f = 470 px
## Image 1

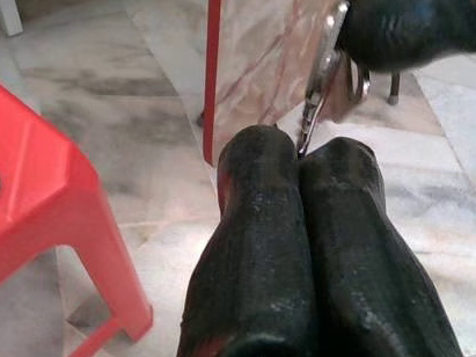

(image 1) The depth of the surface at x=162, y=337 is 78 centimetres.
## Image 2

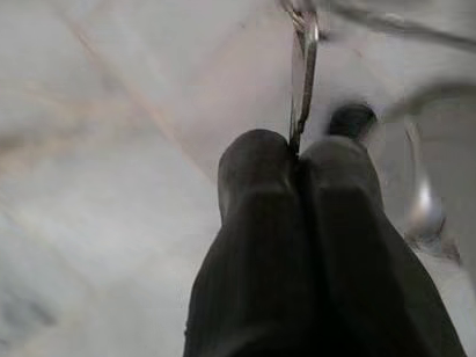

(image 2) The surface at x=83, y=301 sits 71 centimetres from the camera.
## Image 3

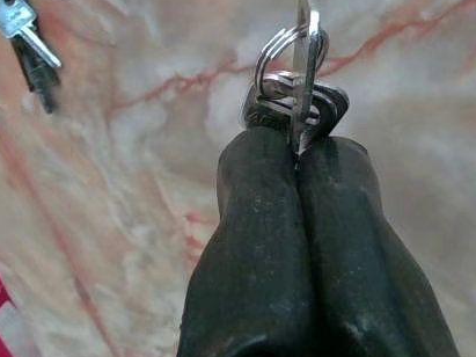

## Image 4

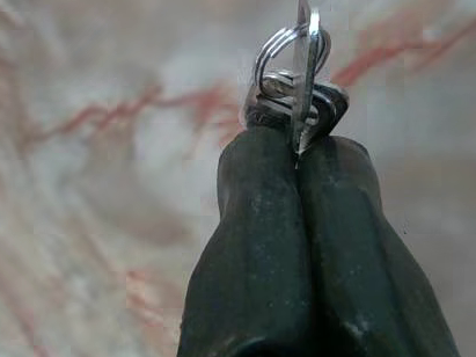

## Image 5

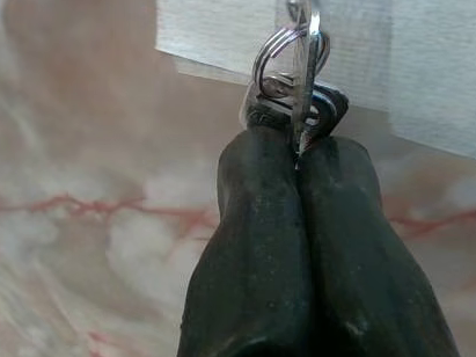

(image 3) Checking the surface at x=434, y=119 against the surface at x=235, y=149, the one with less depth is the surface at x=235, y=149.
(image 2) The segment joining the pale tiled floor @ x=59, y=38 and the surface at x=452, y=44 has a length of 52 centimetres.
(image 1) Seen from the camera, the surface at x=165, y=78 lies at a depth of 111 centimetres.
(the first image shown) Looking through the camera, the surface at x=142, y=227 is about 88 centimetres away.
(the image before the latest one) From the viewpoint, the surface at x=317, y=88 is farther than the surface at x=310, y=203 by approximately 2 centimetres.
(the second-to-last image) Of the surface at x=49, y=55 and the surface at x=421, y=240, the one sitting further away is the surface at x=49, y=55.
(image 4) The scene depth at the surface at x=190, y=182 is 20 centimetres.
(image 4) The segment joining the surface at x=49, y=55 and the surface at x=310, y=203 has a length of 16 centimetres.
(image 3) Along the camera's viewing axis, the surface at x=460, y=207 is 23 centimetres out.
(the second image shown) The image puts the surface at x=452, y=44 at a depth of 58 centimetres.
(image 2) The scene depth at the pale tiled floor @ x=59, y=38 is 62 centimetres.
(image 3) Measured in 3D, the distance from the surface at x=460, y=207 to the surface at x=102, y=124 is 23 centimetres.
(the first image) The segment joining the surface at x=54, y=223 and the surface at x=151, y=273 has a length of 43 centimetres.
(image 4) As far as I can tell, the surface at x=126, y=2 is 16 centimetres from the camera.
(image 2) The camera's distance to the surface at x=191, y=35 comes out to 61 centimetres.
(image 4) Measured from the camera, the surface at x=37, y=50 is 20 centimetres away.
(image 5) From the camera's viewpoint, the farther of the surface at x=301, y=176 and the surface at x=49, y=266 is the surface at x=49, y=266.
